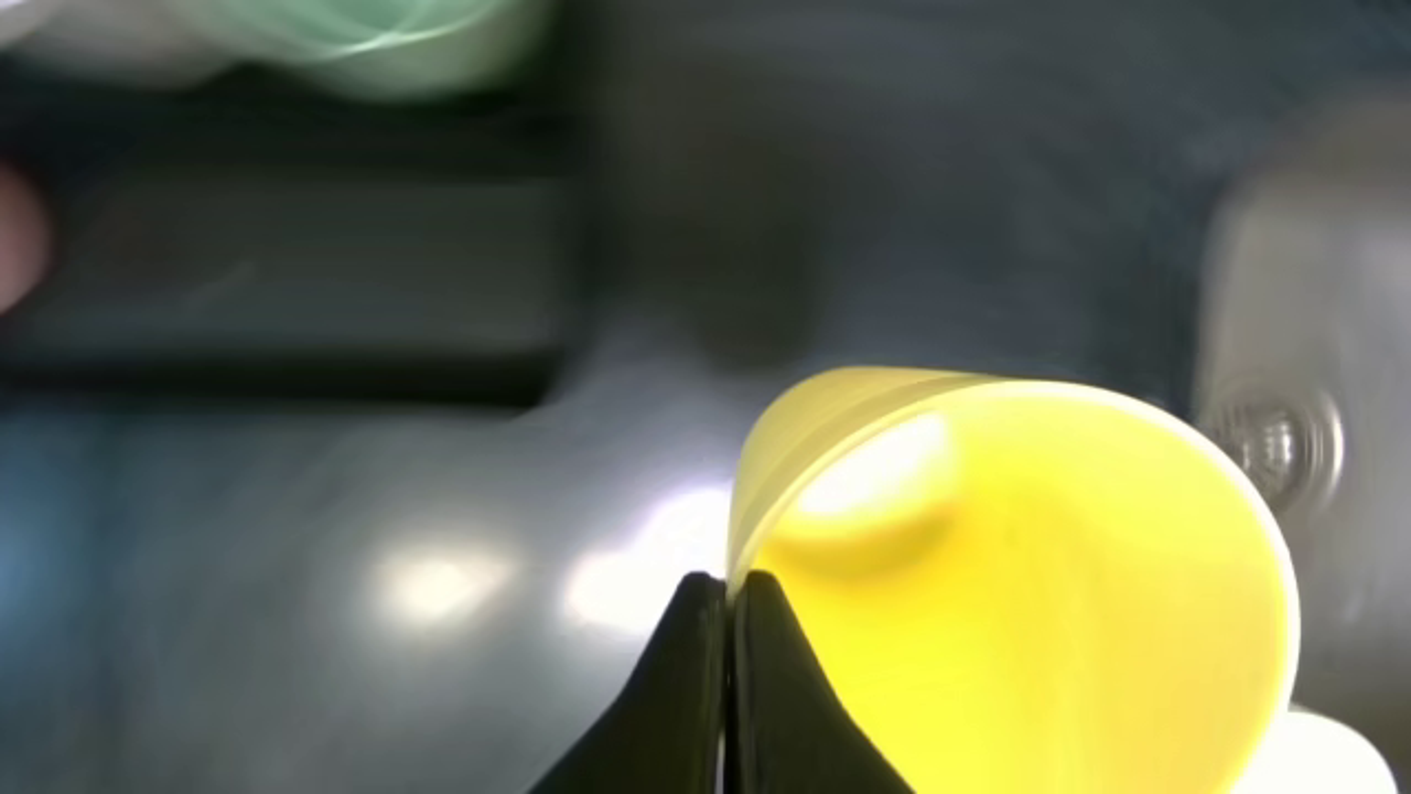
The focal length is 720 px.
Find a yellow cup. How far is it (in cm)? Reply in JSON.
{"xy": [1017, 541], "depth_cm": 14.4}
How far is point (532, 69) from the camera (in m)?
0.260
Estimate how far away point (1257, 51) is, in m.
0.282
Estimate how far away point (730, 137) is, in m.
0.268
